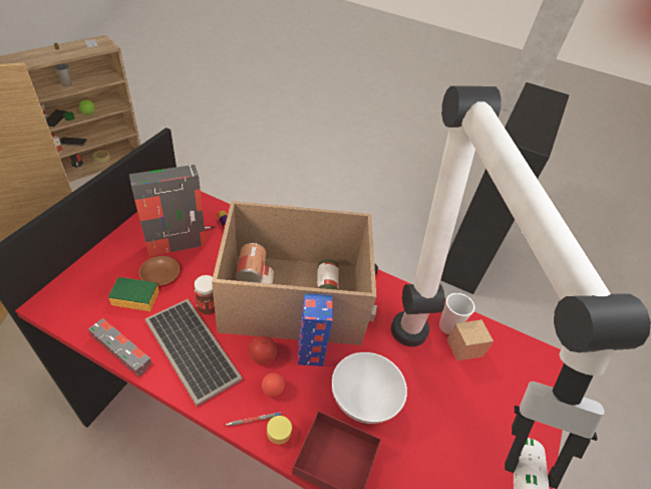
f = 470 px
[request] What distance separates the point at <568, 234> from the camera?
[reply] ~0.74 meters
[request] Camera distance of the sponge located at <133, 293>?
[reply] ~1.29 meters
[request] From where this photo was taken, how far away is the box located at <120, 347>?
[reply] ~1.17 meters
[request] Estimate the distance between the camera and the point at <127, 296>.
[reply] ~1.28 meters
